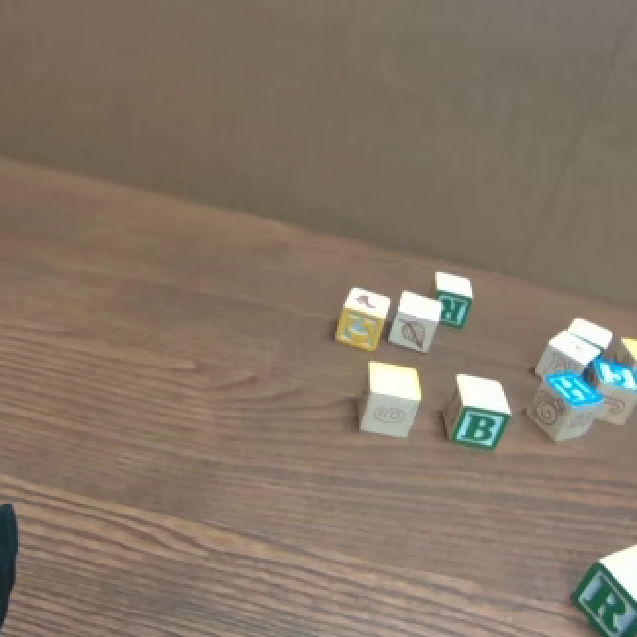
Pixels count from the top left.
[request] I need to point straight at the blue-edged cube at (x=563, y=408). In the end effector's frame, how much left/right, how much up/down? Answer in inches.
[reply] right 6.5in, then down 6.4in
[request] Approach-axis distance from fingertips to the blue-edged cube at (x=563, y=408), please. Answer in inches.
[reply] ~10.5in
